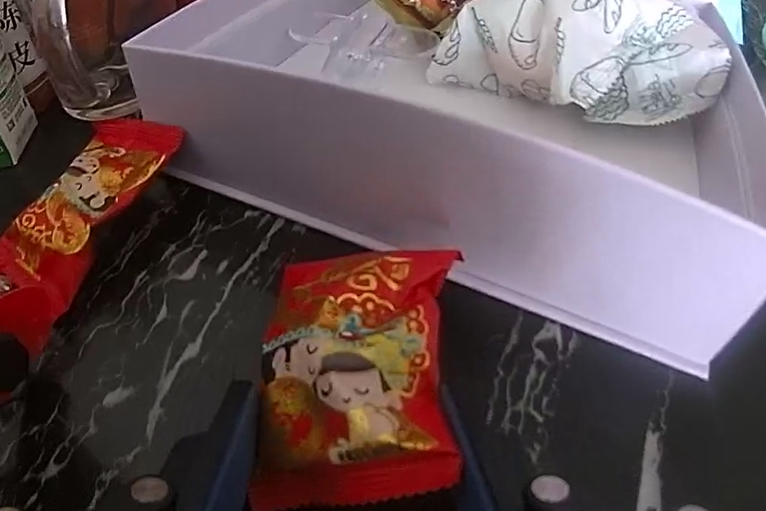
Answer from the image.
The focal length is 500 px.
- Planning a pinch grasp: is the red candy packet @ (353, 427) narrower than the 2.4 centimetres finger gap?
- No
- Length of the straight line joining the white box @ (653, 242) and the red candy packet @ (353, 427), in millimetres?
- 86 millimetres
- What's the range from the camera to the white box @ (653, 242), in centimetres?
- 10.9 centimetres
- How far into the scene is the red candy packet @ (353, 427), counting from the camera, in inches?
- 3.9 inches
